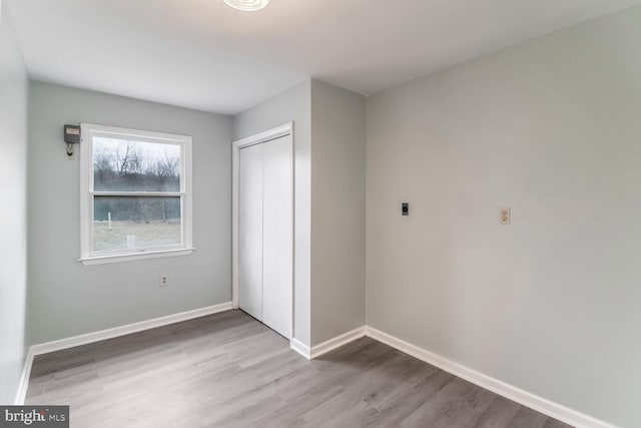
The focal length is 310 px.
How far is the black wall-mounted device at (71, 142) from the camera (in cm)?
284.0
